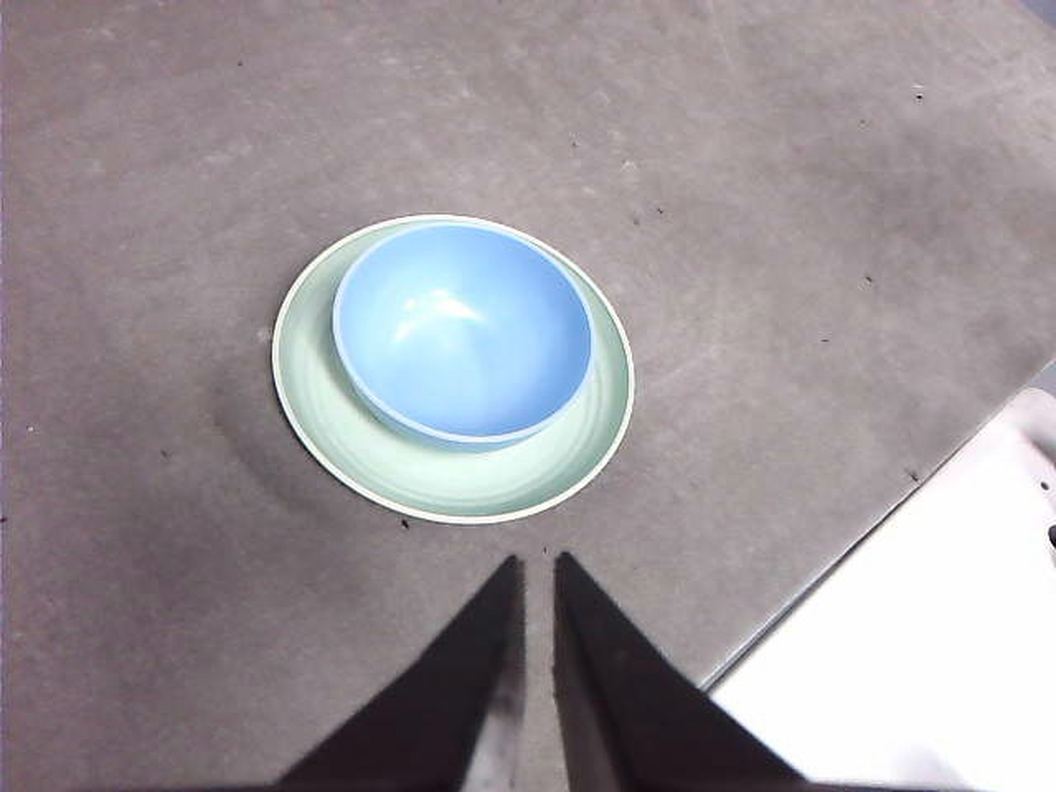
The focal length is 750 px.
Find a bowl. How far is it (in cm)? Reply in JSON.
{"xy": [464, 330], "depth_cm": 44.3}
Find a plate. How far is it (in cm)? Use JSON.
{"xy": [441, 485], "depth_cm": 39.3}
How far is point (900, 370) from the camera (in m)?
0.52
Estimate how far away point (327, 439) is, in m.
0.39
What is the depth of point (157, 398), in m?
0.39
